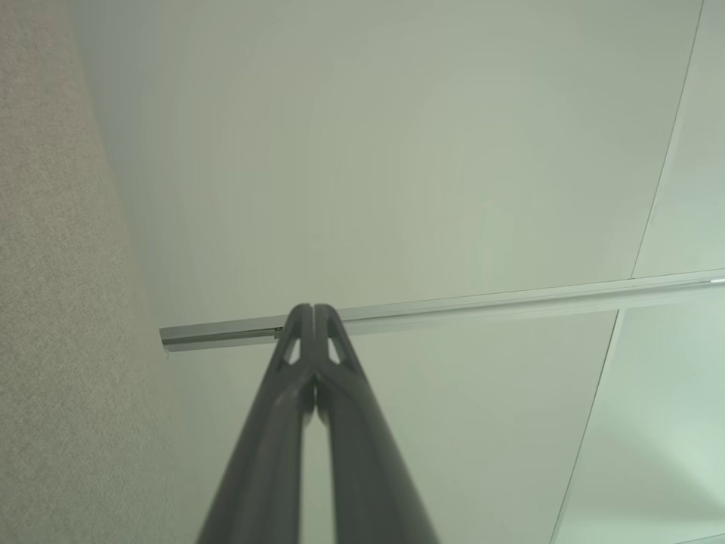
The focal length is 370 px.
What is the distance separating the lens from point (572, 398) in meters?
0.982

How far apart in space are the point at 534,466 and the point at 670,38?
3.362ft

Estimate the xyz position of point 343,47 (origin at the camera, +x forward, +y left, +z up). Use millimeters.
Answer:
(602, 30, 362)

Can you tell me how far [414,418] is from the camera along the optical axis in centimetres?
91.0

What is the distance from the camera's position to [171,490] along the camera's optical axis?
1.181ft

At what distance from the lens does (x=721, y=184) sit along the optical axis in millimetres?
842

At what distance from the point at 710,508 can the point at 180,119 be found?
187.7 centimetres

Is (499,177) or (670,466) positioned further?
(670,466)

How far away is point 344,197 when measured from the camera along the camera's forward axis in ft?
2.257

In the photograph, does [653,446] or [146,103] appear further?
[653,446]

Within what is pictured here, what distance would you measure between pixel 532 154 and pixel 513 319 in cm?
35.6

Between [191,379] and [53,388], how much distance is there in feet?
2.016

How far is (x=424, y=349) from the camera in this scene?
33.46 inches

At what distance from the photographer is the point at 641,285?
87.7 centimetres

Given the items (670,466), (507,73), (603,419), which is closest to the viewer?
(507,73)

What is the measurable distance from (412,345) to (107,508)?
0.674 metres

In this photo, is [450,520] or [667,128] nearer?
[667,128]

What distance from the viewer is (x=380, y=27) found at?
1.981 feet

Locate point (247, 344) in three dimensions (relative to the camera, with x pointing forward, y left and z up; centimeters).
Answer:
(76.0, 24.5, -15.5)

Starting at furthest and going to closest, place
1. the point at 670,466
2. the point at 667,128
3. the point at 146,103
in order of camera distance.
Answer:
the point at 670,466 > the point at 667,128 > the point at 146,103

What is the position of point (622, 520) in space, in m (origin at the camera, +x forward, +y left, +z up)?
(1.212, -0.846, -0.810)

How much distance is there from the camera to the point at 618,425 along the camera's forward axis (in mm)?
1032

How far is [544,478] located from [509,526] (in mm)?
204
